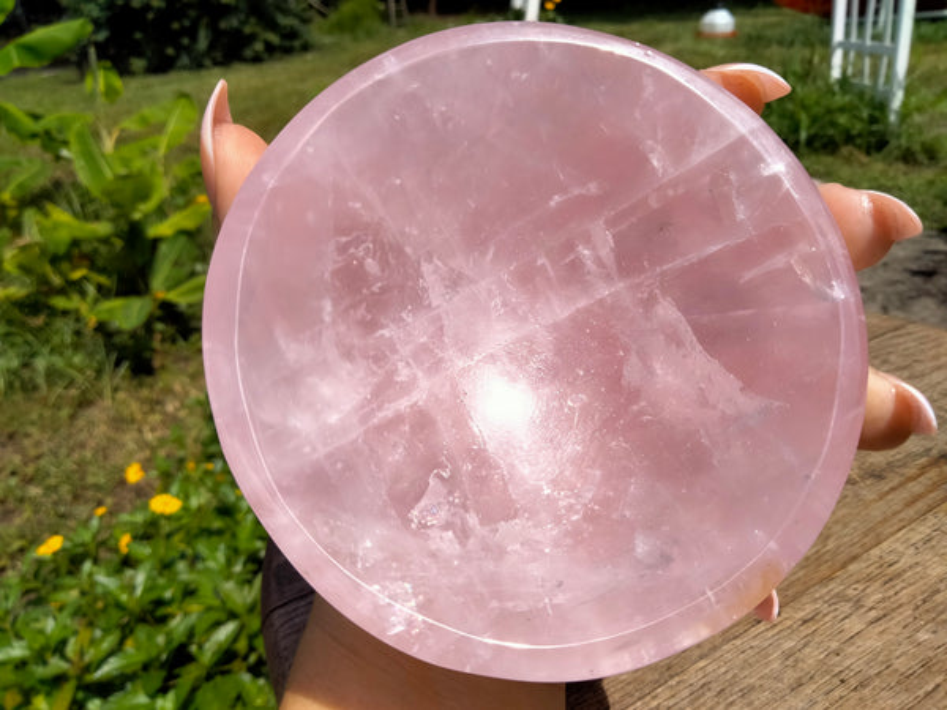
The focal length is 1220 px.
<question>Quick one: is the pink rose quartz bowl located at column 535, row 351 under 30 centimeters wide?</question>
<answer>yes</answer>
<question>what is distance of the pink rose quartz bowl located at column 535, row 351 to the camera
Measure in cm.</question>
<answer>~27 centimeters</answer>
